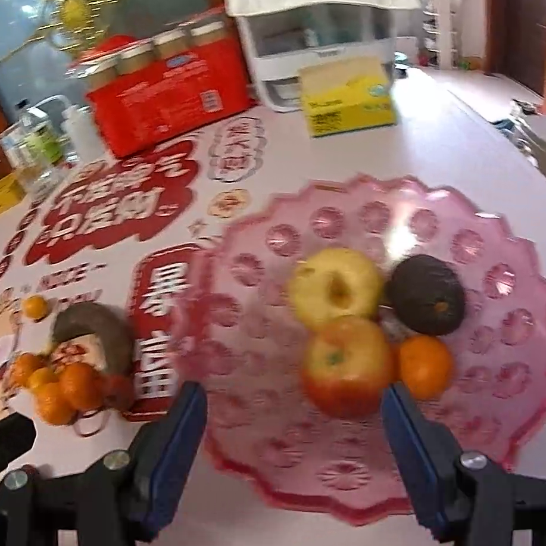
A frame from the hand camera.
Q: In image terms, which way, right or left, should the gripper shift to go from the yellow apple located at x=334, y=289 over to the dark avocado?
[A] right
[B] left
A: A
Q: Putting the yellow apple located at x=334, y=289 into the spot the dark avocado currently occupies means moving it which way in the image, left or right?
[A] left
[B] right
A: B
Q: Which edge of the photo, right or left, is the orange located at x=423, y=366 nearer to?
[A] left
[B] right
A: B
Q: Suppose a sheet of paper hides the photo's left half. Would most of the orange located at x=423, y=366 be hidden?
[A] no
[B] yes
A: A
